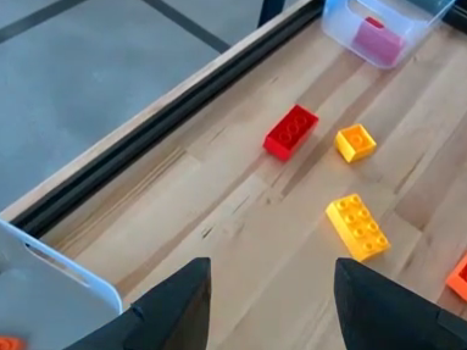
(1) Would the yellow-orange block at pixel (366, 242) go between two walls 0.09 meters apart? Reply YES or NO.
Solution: YES
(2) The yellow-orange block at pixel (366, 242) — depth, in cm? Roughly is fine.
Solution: It's roughly 38 centimeters from the lens.
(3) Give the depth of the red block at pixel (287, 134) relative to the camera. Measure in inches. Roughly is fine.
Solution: Approximately 17 inches.
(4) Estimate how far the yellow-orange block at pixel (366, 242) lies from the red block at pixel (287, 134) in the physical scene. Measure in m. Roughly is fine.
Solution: About 0.14 meters.
